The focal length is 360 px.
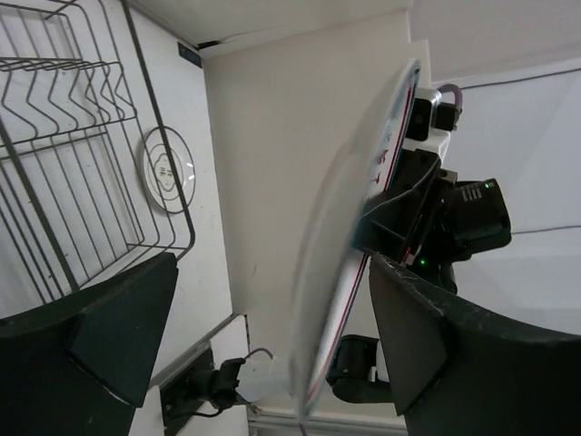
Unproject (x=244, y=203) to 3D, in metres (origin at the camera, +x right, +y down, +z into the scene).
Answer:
(-0.111, -0.052, 1.015)

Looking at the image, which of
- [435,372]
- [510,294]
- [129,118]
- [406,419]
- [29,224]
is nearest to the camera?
[435,372]

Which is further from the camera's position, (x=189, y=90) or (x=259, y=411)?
(x=259, y=411)

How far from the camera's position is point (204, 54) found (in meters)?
0.979

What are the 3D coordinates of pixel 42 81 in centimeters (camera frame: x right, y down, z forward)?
(-33.6, -19.5, 49.0)

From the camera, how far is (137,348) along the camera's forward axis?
11.2 cm

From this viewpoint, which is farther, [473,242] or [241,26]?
[241,26]

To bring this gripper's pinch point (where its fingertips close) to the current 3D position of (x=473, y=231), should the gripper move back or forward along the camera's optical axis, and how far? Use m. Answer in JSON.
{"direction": "forward", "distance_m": 0.196}

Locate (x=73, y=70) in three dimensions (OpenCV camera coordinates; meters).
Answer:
(-0.323, -0.231, 0.540)

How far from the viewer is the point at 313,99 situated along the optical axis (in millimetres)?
932

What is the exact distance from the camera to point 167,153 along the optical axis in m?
0.751

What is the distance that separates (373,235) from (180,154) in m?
0.626

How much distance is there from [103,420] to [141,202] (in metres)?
0.618

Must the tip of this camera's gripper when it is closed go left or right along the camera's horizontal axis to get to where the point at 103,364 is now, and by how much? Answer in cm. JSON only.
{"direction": "left", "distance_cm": 4.1}

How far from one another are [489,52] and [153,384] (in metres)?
1.021

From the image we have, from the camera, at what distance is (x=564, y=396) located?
0.158 ft

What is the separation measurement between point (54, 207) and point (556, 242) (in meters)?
1.018

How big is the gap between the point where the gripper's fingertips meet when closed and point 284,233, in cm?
84.2

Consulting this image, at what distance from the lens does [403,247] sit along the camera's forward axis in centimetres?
29.4

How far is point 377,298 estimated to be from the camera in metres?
0.134

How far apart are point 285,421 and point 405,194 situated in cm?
94.3

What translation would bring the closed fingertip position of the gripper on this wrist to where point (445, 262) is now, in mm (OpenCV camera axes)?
(181, 27, 237)

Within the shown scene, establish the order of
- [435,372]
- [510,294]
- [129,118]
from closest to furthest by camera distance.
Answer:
1. [435,372]
2. [129,118]
3. [510,294]

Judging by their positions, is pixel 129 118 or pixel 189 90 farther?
pixel 189 90

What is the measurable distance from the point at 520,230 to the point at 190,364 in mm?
823

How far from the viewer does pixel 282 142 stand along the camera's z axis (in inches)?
38.05

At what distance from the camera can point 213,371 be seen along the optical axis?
74.1 cm
